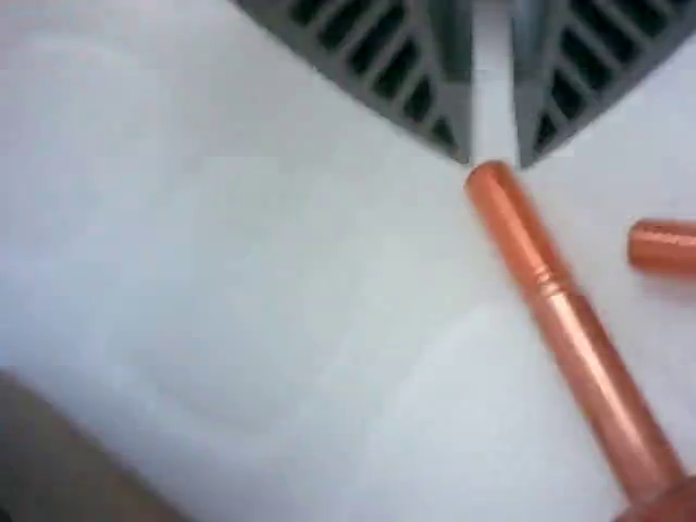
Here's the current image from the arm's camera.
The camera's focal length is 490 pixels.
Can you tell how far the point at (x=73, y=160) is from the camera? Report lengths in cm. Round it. It's 16 centimeters away.
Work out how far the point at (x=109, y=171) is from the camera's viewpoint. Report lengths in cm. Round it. I'd estimate 17 centimeters.
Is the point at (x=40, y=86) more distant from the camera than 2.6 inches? Yes.
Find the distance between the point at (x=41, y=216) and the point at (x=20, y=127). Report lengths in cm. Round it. Roughly 3 centimeters in a straight line.
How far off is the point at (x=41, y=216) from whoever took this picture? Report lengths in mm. The camera is 162 millimeters from the point at (x=41, y=216).
